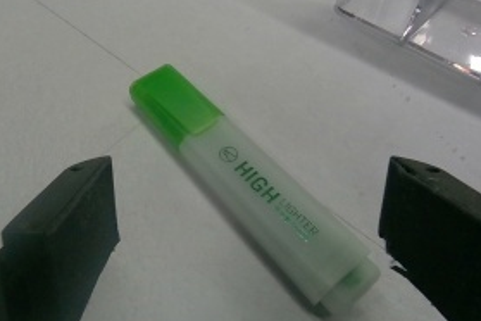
Is the green highlighter's width bigger than 0.01 m? Yes or no?
Yes

Looking at this photo, what's the depth of the green highlighter?
0.134 m

Actual length of the green highlighter, please.
0.120 m

